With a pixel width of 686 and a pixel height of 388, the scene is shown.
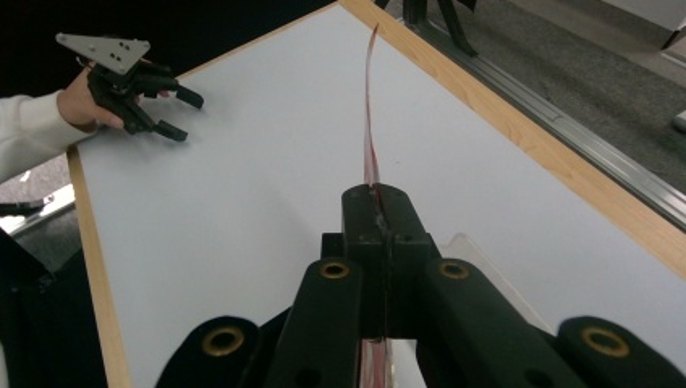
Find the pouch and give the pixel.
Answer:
[371,167]

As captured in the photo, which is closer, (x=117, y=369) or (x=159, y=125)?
(x=117, y=369)

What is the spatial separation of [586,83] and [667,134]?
0.313m

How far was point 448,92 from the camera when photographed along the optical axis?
494mm

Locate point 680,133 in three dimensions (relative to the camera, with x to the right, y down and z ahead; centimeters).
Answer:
(112.5, -20.4, 116.0)

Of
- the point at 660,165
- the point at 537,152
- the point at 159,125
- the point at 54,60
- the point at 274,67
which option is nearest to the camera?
the point at 537,152

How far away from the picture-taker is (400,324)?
3.24 inches

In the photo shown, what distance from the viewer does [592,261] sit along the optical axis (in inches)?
14.08

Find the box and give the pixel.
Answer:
(486, 270)

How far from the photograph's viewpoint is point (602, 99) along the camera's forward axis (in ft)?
4.147

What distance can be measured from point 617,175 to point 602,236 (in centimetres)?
93.8

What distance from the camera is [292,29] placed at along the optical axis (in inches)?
24.08

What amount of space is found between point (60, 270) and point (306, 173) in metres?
0.453

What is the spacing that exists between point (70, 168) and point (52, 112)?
0.082 meters

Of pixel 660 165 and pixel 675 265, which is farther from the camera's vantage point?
pixel 660 165

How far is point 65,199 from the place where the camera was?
4.366 ft

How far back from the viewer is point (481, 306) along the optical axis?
0.062 m

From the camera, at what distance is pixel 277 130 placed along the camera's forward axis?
1.628 ft

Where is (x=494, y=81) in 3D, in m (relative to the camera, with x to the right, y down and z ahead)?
(0.591, -0.438, 1.353)
